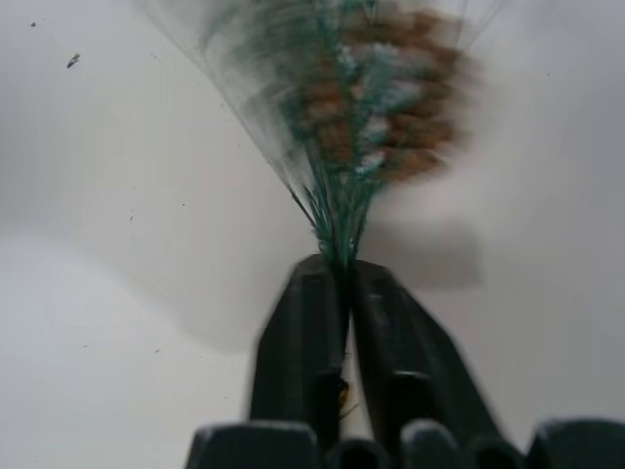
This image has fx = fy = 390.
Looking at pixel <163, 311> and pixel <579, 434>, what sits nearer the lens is pixel <579, 434>.
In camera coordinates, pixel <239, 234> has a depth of 12 cm.
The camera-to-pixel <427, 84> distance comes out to 9 cm.
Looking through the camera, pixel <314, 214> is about 10 cm away.
